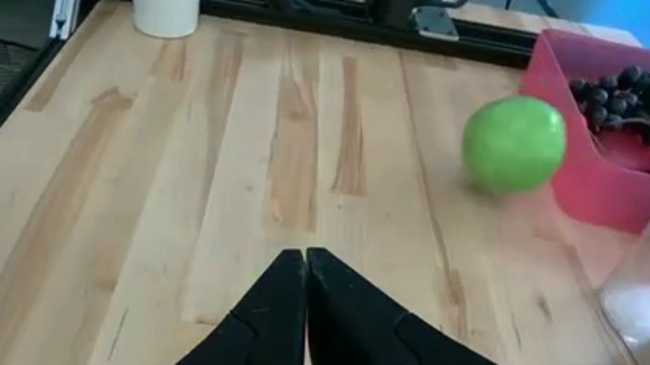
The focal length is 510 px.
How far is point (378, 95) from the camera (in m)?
0.547
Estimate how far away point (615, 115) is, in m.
0.515
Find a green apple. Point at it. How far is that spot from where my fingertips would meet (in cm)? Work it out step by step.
Where the fingertips would meet: at (314, 276), depth ~ 10.9 cm
Green apple: at (515, 129), depth ~ 39.5 cm
Forward = object depth - fingertip depth = 39.5 - 10.9 = 28.6 cm
Right of the fingertips ~ 18.5 cm
Down from the fingertips ~ -6.6 cm
Straight-line distance = sqrt(forward**2 + right**2 + down**2) = sqrt(28.6**2 + 18.5**2 + (-6.6)**2) = 34.7 cm
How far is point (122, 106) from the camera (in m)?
0.471
